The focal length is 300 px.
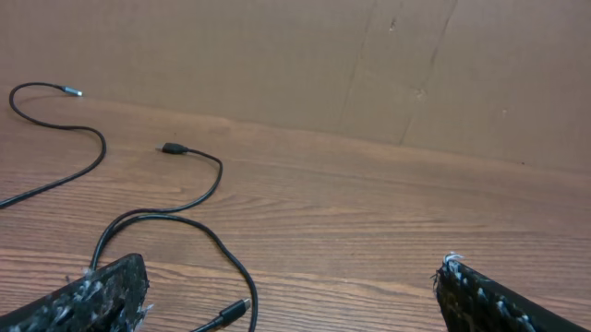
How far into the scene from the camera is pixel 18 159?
1.247 feet

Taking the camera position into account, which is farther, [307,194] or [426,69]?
[426,69]

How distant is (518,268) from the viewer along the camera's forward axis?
0.373 m

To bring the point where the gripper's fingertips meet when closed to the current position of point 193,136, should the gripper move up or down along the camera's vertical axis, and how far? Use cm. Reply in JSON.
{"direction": "up", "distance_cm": 8.6}

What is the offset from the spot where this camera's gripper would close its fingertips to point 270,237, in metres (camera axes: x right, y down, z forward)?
(-0.029, 0.047, 0.247)

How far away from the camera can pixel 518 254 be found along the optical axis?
0.396m

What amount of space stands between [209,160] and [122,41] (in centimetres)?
29.0

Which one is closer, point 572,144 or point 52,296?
point 52,296

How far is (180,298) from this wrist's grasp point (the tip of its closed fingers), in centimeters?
20.9

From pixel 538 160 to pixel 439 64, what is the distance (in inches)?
14.38

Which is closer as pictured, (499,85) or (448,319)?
(448,319)

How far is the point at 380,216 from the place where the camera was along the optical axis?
16.36 inches

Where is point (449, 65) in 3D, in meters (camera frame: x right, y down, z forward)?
(0.297, -0.197, 0.580)

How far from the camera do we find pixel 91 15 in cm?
51.3

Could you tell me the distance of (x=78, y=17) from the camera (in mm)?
513

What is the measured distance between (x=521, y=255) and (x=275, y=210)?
332 mm

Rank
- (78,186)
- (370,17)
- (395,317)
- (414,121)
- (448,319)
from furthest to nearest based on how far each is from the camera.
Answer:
(414,121), (370,17), (78,186), (395,317), (448,319)

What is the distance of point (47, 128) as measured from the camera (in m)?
0.454

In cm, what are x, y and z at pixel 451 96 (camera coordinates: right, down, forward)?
(31.7, -14.4, 61.2)

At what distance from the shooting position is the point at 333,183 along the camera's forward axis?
0.465 metres

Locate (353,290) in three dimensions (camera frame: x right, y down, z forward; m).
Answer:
(0.057, 0.125, 0.300)

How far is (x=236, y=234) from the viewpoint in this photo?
0.338 m

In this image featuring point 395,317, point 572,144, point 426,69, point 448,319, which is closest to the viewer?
point 448,319

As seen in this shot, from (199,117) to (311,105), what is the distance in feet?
0.734

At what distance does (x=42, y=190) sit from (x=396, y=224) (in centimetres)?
43.4

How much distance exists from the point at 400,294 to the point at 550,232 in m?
0.325

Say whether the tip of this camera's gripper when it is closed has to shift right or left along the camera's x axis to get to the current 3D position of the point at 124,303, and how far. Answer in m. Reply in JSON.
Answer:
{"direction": "left", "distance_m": 0.047}
